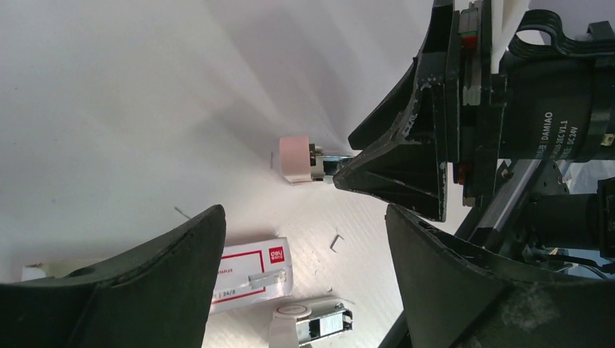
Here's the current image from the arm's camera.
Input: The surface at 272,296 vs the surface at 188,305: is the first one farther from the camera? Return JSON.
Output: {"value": true}
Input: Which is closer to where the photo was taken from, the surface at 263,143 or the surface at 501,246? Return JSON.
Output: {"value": "surface at 263,143"}
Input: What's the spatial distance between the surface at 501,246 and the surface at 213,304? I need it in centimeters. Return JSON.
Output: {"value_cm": 31.6}
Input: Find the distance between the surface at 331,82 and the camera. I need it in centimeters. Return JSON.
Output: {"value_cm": 26.4}
